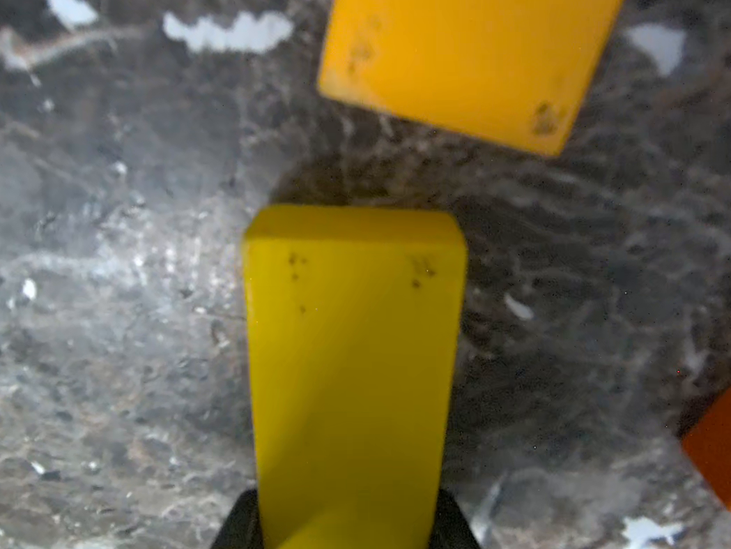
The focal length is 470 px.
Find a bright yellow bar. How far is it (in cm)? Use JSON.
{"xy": [354, 277], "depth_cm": 6.2}
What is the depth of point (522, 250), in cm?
7.4
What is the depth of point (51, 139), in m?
0.073
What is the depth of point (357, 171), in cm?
7.1
